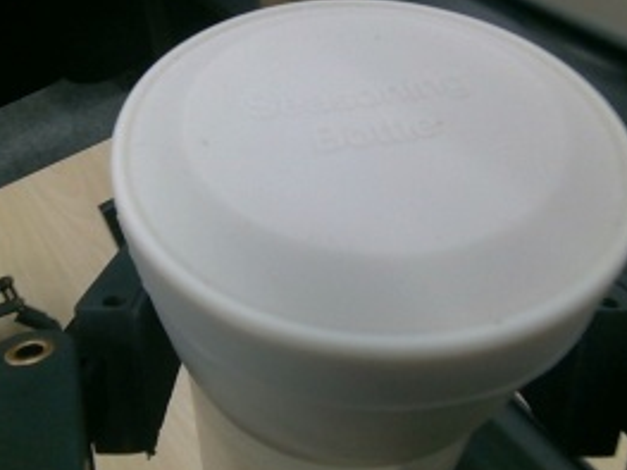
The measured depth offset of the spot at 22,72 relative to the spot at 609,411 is forty-four inches.
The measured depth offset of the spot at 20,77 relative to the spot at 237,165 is forty-four inches.
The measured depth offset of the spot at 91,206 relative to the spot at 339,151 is twenty inches.
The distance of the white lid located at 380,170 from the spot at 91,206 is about twenty-two inches.
